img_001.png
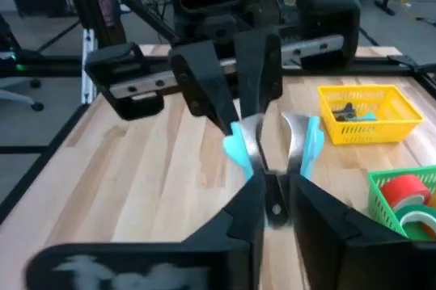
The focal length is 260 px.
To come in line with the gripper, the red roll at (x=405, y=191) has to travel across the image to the left.
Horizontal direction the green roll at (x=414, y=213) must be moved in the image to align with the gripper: left.
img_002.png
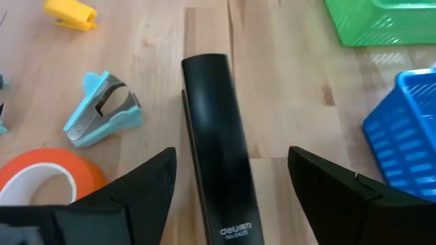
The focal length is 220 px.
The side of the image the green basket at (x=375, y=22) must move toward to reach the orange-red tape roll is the left.
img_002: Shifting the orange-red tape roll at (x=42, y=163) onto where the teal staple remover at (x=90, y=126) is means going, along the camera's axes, 0.017 meters right, 0.022 meters up and 0.021 meters forward.
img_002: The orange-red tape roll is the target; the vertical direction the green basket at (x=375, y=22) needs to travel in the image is down.
